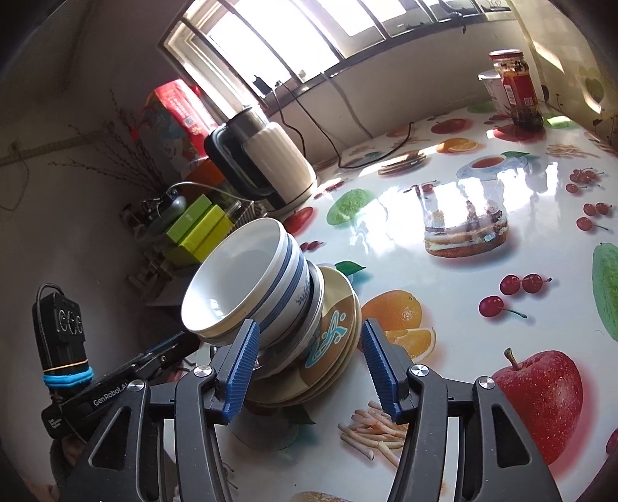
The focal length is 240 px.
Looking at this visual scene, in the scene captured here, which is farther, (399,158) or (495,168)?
(399,158)

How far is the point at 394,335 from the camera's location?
17.9 centimetres

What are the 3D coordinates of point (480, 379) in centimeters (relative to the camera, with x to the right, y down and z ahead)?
(6.1, 4.2, 6.0)

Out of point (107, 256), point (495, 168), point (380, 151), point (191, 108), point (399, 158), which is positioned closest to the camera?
point (495, 168)

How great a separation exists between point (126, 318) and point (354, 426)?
114.9cm

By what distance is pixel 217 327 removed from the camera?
0.445 ft

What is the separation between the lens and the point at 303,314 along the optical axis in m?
0.168

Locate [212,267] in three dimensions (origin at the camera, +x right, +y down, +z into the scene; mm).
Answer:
(-93, 4, 216)

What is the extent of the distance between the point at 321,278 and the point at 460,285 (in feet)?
0.388

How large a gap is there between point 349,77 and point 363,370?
0.637 m

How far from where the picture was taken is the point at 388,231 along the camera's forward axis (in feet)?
0.887

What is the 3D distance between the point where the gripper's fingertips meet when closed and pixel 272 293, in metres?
0.033

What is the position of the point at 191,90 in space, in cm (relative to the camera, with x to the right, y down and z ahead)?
(-38.7, -56.7, 55.8)

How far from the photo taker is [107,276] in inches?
31.59

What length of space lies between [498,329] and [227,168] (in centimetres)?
44.3

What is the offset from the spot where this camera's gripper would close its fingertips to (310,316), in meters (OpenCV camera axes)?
(0.000, 0.002, 0.035)

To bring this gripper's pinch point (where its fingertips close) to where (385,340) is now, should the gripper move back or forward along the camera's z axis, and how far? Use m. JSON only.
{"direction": "back", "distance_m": 0.039}

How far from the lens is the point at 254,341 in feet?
0.350

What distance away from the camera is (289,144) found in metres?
0.461

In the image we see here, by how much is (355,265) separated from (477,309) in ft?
0.478

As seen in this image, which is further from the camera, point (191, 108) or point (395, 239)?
point (191, 108)

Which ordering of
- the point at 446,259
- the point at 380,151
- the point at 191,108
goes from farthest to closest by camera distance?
the point at 191,108
the point at 380,151
the point at 446,259

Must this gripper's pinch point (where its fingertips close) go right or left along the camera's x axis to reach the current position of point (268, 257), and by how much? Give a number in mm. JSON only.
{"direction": "left", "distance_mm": 35}

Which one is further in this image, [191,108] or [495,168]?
[191,108]

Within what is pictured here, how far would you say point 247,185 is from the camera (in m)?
0.412

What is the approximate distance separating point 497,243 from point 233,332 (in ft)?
0.748

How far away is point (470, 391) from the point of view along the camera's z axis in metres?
0.060
